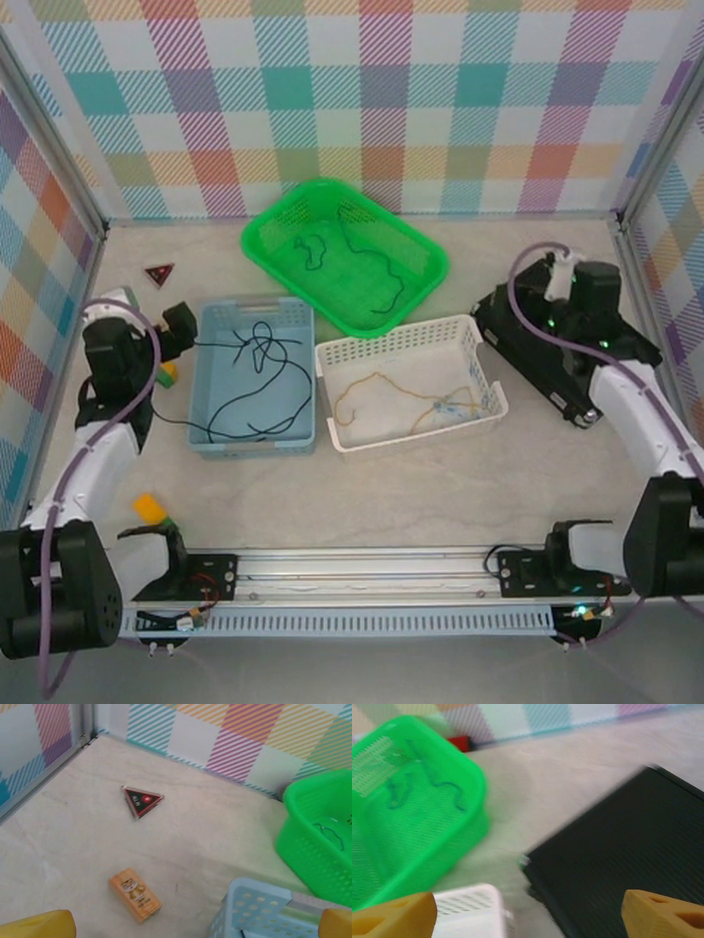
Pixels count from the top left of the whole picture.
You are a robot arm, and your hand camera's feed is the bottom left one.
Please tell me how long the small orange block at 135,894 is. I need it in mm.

60mm

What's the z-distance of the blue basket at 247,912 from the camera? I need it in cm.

25.4cm

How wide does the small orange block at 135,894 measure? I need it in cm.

2.8cm

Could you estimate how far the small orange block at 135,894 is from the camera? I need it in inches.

10.3in

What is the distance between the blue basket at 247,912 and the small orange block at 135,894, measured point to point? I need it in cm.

12.1cm

